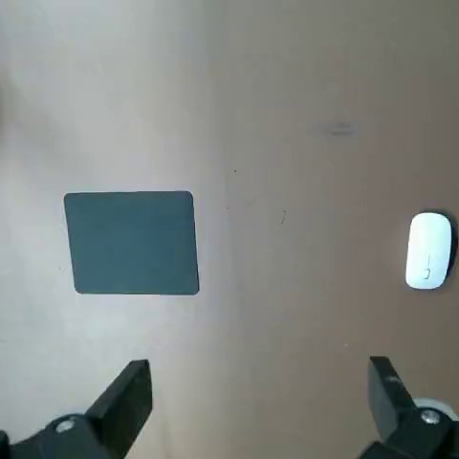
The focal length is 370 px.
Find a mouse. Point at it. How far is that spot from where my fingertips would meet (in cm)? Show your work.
Where the fingertips would meet: pixel (263, 360), depth ≈ 15.6 cm
Mouse: pixel (427, 249), depth ≈ 51.8 cm
Forward = object depth − fingertip depth = 51.8 − 15.6 = 36.2 cm
Right of the fingertips ≈ 21.1 cm
Down from the fingertips ≈ -2.9 cm
Total distance = √(forward² + right² + down²) = √(36.2² + 21.1² + (-2.9)²) = 42.0 cm
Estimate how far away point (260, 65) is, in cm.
51.7
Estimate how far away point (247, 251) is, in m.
0.563
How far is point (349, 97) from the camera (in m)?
0.513
